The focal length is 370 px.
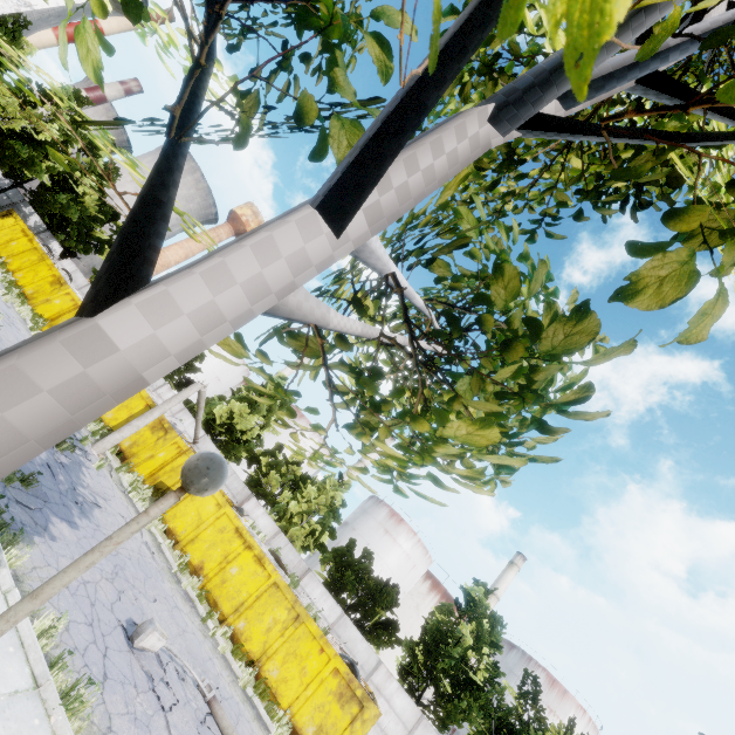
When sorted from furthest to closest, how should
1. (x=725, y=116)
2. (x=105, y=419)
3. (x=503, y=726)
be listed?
(x=503, y=726), (x=105, y=419), (x=725, y=116)

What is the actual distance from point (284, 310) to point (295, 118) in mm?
745

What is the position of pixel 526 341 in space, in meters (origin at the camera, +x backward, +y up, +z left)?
(-2.41, 0.17, -1.02)

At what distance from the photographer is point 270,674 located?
13258mm

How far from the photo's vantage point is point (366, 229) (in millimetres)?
1251

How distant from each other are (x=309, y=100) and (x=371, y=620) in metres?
28.0

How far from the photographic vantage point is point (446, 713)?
20.6 m

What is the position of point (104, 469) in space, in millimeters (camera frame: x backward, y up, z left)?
(-14468, -3975, 10211)

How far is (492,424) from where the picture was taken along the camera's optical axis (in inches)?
63.6

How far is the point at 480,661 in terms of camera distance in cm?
2024

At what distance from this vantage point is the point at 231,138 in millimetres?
2696

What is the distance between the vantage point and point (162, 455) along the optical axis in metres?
18.3

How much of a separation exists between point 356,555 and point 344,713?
1513 inches

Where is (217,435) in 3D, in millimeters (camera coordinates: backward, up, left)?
(-27475, -5034, 11078)

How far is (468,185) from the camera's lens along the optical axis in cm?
390

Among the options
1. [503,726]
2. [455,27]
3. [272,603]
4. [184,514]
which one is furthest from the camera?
[503,726]

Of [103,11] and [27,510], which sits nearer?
[103,11]

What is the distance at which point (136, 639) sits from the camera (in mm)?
7500

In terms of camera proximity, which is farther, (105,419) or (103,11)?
(105,419)

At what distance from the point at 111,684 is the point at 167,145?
8.81 m

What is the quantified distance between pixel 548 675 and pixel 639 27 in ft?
192

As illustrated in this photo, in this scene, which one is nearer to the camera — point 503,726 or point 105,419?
point 105,419

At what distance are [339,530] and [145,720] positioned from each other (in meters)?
49.5
